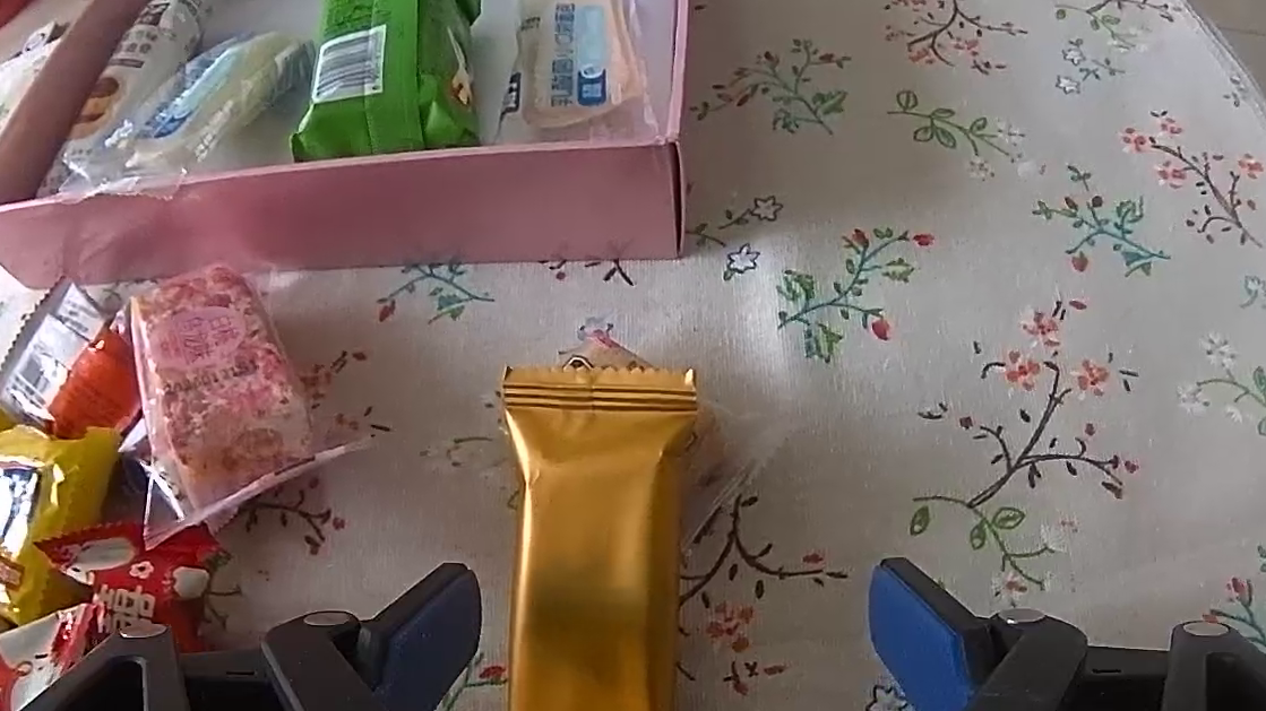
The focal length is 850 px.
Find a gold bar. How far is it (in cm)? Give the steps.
Location: (593, 564)
Opposite edges: (514, 590), (679, 590)
Size in the image = 679 - 514 = 165 px
Actual size ≈ 3.4 cm
Depth = focal length × actual size / size in the image = 850 × 3.4 / 165 = 17.5 cm
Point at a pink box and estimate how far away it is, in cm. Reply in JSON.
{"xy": [338, 216], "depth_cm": 21.9}
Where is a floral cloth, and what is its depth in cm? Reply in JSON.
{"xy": [1074, 270], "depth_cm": 22.4}
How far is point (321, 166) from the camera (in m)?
0.200
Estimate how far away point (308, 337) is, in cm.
23.0
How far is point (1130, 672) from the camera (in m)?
0.077
